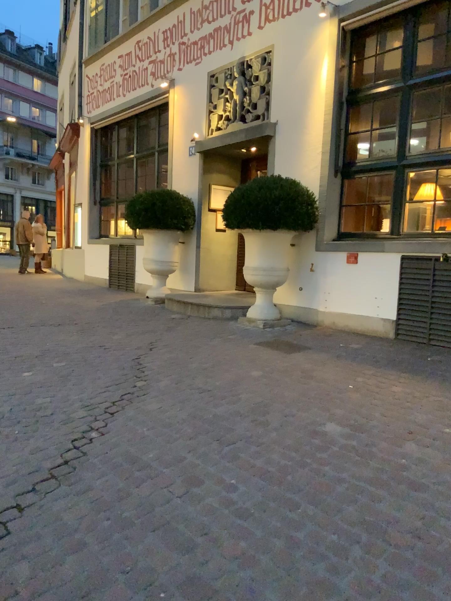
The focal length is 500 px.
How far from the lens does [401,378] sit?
3.77 m

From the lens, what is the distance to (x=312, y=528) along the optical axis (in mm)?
1989

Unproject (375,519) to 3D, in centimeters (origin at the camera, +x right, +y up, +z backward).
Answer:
(62, -92, -203)

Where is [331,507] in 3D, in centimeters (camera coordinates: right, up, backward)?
(45, -91, -212)

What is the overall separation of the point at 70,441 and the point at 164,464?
64 centimetres

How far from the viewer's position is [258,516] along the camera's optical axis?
6.80ft

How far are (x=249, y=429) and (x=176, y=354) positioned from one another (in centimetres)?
173

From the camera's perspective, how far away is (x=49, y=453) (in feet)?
8.84

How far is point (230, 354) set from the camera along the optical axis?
14.9 feet

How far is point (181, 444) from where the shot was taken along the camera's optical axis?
2.77 m

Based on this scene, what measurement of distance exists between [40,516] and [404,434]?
1919mm

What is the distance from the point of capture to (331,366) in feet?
13.5

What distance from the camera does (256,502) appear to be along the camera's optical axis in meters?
2.17

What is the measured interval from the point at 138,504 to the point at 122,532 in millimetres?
195

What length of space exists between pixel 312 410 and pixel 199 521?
1316 millimetres

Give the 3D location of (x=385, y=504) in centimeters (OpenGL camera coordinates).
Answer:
(68, -90, -213)

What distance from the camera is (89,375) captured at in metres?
3.98
